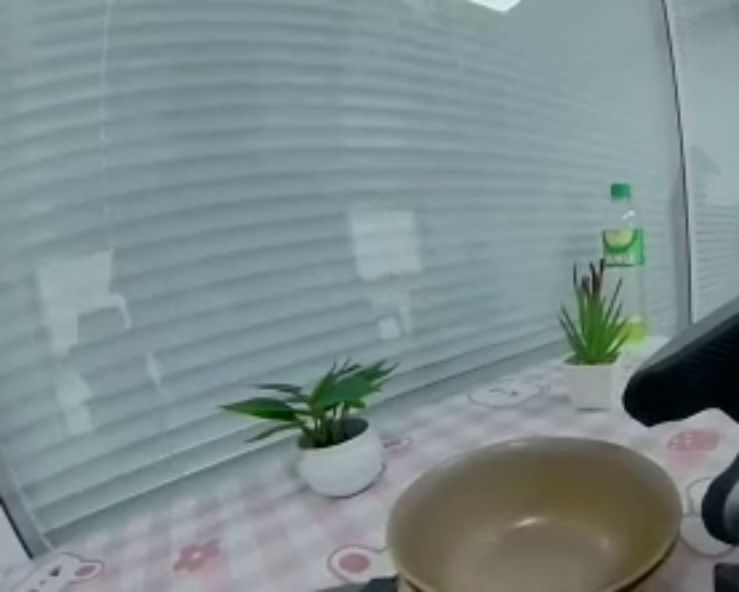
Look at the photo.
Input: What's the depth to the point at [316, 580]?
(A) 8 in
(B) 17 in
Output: A
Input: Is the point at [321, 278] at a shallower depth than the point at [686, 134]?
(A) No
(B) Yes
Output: B
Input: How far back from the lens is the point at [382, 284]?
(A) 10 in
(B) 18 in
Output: B
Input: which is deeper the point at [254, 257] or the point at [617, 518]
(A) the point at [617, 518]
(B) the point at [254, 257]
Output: B
